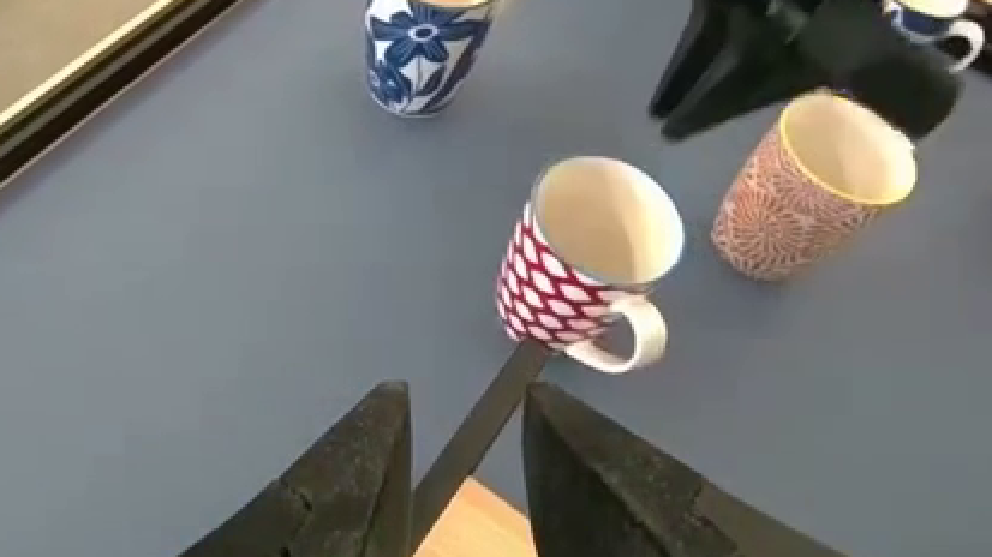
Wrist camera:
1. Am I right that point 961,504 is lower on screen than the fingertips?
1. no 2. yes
2
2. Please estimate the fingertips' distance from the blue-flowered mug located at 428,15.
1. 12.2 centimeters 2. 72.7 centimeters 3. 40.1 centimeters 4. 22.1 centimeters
3
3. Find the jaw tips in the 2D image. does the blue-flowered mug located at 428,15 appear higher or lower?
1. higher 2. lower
1
